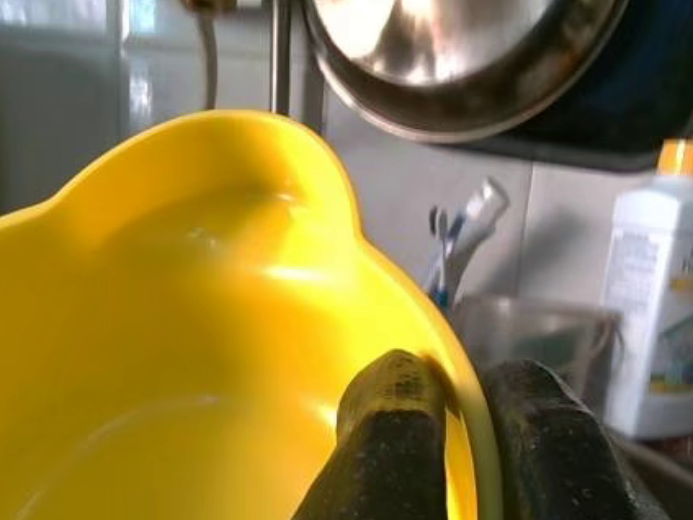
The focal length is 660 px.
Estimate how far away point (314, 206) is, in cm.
13.6
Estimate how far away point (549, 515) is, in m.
0.06
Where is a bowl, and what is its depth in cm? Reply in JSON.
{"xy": [116, 365], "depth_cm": 14.2}
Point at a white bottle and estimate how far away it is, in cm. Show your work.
Position in the image: (675, 247)
Endpoints: (650, 436), (691, 142)
Apparent size = √((691 − 650)² + (436 − 142)²) = 297 px
True size ≈ 22.1 cm
Depth = focal length × true size / apparent size = 660 × 22.1 / 297 = 49.1 cm
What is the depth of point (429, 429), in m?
0.07
